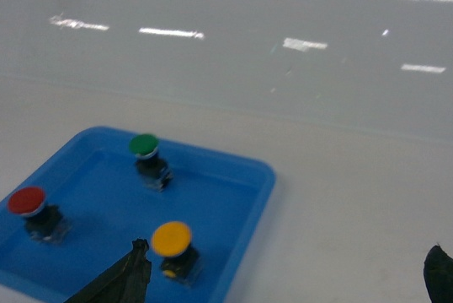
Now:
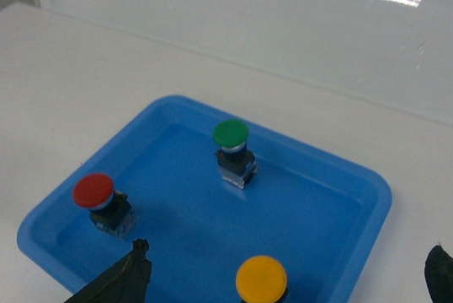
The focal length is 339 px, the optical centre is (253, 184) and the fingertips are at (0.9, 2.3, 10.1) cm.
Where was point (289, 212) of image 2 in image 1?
[200, 203]
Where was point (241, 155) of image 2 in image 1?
[154, 161]
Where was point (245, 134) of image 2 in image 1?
[155, 142]
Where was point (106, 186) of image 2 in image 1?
[38, 195]
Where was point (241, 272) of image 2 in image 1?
[155, 235]
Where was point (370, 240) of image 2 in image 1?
[259, 210]
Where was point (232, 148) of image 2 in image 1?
[146, 155]
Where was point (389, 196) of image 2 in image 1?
[273, 177]
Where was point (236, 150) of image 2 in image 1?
[149, 156]
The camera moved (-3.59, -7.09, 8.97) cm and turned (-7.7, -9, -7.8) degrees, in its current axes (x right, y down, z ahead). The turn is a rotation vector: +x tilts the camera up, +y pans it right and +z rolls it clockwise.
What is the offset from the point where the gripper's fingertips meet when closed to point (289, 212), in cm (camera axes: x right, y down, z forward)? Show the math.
Match in image 1: (200, 203)
Lens distortion: small
Without the rotation = (200, 203) rotated by (7.7, 9, 7.8) degrees = (255, 154)
Shift in y = 154 − 212 = -58 px
Pixels from centre = 154 − 184 = -30 px
Depth = (focal length × move down − pixels from centre × move ahead) / shift = (339 × (-7.09) − (-30) × 8.97) / (-58) = (-2403.51 − (-269.1)) / (-58) = -2134.41 / (-58) = 36.8 cm
Right of the camera = (x − centre x) × depth / focal length = (289 − 253) × 36.8 / 339 = 3.9 cm
Down from the camera = (y − centre y) × depth / focal length = (212 − 184) × 36.8 / 339 = 3.0 cm
From the fingertips = (right, down, depth) − fingertips = (3.9, 3.0, 36.8) − (0.9, 2.3, 10.1) = (3.0, 0.7, 26.7) cm
Would closing now pinch that exact spot? no
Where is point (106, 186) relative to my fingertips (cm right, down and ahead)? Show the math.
Match in image 1: (38, 195)
Lens distortion: small
Without the rotation = (38, 195) rotated by (7.7, 9, 7.8) degrees = (108, 126)
Shift in y = 126 − 186 = -60 px
Pixels from centre = 126 − 184 = -58 px
Depth = (focal length × move down − pixels from centre × move ahead) / shift = (339 × (-7.09) − (-58) × 8.97) / (-60) = (-2403.51 − (-520.26)) / (-60) = -1883.25 / (-60) = 31.4 cm
Right of the camera = (x − centre x) × depth / focal length = (106 − 253) × 31.4 / 339 = -13.6 cm
Down from the camera = (y − centre y) × depth / focal length = (186 − 184) × 31.4 / 339 = 0.2 cm
From the fingertips = (right, down, depth) − fingertips = (-13.6, 0.2, 31.4) − (0.9, 2.3, 10.1) = (-14.5, -2.1, 21.3) cm
Would closing now pinch that exact spot? no
